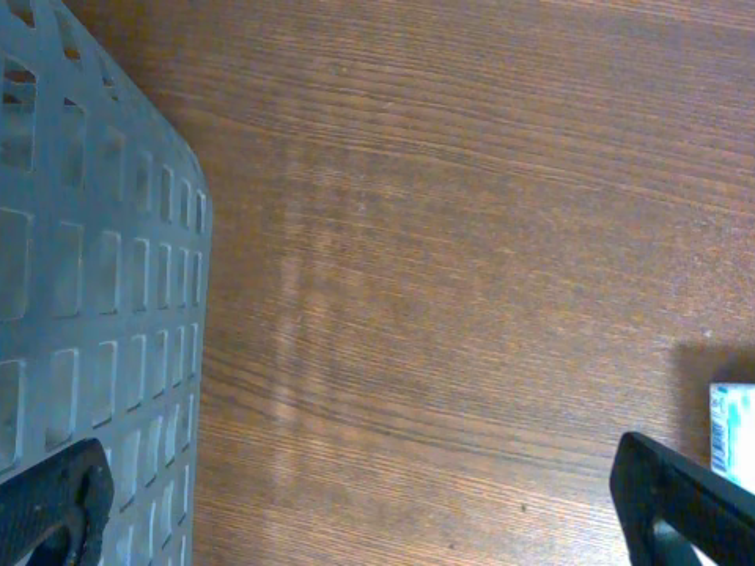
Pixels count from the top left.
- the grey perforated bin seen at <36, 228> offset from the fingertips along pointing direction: 5.6 centimeters
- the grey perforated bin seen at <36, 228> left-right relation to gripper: Left
